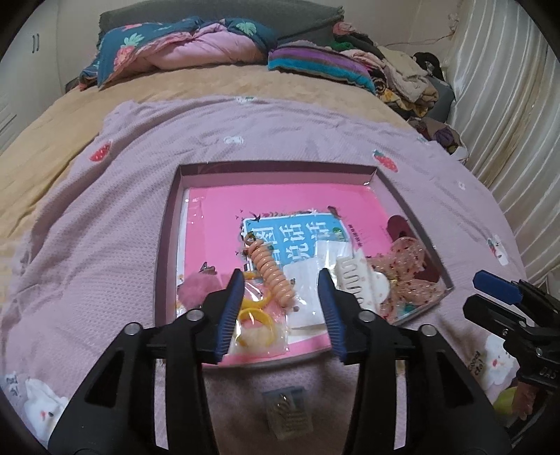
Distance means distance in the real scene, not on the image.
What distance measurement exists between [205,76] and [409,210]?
87.6cm

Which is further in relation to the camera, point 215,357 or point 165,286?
point 165,286

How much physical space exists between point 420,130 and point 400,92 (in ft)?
1.137

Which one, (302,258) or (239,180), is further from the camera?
(239,180)

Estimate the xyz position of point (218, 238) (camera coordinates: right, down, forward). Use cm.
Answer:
(-6.5, 1.7, 22.7)

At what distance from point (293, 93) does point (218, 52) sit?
1.884 ft

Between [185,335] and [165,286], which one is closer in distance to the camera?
[185,335]

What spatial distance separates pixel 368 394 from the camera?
0.135 ft

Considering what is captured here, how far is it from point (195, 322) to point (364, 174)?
0.326m

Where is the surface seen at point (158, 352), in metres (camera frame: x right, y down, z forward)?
(-0.046, 0.049, 0.062)

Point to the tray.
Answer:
(168, 224)

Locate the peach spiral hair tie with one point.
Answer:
(273, 277)

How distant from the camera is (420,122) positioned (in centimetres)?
128.8

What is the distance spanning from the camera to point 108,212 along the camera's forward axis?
0.682ft

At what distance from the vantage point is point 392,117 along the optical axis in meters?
0.701

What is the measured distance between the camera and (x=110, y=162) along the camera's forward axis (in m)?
0.270

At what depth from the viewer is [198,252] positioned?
8.35 inches

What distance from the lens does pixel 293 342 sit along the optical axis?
16.7 cm

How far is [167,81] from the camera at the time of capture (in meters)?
0.643
